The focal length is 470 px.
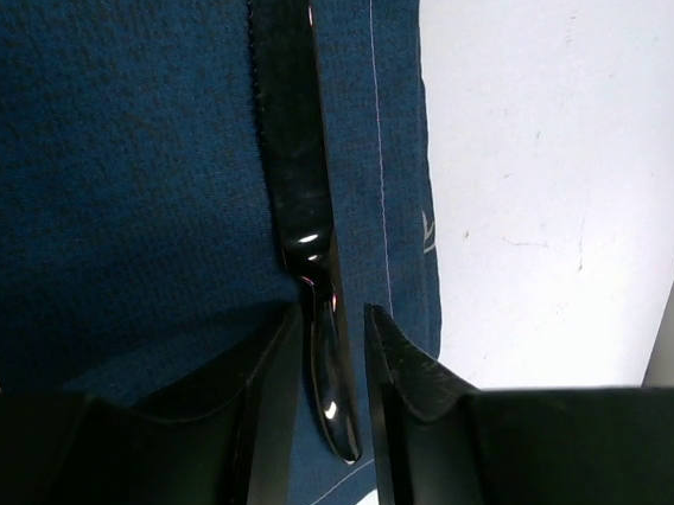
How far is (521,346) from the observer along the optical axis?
26.4 centimetres

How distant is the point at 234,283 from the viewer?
5.24 inches

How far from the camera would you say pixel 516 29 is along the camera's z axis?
0.167 metres

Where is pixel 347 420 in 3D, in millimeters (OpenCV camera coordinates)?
(4, 66, 180)

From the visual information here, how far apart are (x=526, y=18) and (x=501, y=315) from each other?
138 mm

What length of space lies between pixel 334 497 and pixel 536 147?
0.179 m

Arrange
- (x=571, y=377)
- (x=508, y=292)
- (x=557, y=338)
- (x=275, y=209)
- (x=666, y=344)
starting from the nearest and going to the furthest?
(x=275, y=209) → (x=508, y=292) → (x=557, y=338) → (x=571, y=377) → (x=666, y=344)

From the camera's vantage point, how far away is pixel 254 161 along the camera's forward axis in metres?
0.123

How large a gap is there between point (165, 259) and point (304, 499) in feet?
0.421

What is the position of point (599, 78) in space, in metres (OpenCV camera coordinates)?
(0.122, -0.081, 0.212)

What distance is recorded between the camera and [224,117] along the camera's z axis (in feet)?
0.376

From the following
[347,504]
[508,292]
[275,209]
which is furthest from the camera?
[508,292]

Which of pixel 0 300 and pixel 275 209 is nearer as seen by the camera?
pixel 0 300

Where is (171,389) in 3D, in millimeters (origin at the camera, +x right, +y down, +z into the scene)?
(-29, 24, 81)

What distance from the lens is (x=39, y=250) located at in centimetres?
10.1

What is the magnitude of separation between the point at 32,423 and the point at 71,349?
90 millimetres

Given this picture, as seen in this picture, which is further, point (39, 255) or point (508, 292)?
point (508, 292)

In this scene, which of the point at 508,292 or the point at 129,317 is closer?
the point at 129,317

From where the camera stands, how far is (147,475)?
48mm

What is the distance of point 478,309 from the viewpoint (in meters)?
0.222

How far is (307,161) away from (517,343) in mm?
189

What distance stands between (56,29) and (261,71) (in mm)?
43

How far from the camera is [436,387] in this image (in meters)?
0.079
